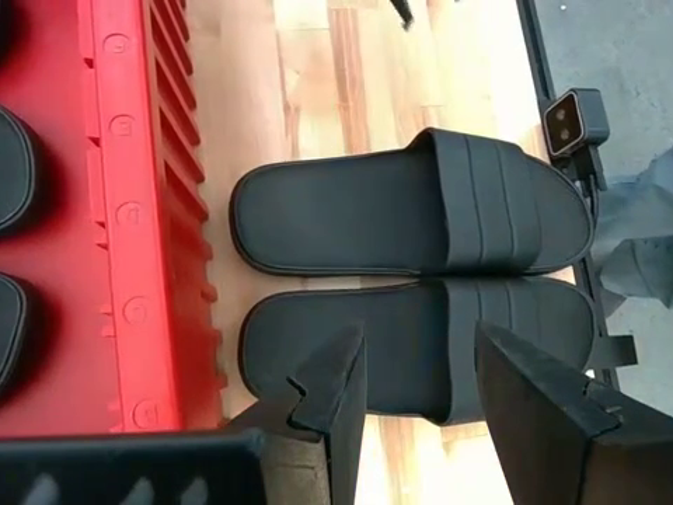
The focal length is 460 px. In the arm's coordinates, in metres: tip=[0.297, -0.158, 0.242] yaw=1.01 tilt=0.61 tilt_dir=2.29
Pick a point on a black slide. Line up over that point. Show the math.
Black slide: pixel (449, 205)
Going straight down, the gripper lands at: (331, 357)
Gap right in the picture ≈ 0.073 m
Gap up in the picture ≈ 0.100 m
Picture right, in the arm's axes = (cos(yaw), sin(yaw)) = (cos(1.01), sin(1.01)) = (0.532, 0.847)
Picture up, in the arm's axes = (-sin(yaw), cos(yaw)) = (-0.847, 0.532)
Move = gap right × picture right + gap up × picture up = 0.073 × (0.532, 0.847) + 0.100 × (-0.847, 0.532) = (-0.046, 0.115) m
Goal = tip + move = (0.297, -0.158) + (-0.046, 0.115) = (0.251, -0.043) m
Length of the move = √((-0.046)² + 0.115²) = 0.124 m
Already lined up (within 0.02 m)? 0.124 ≥ 0.02, so no
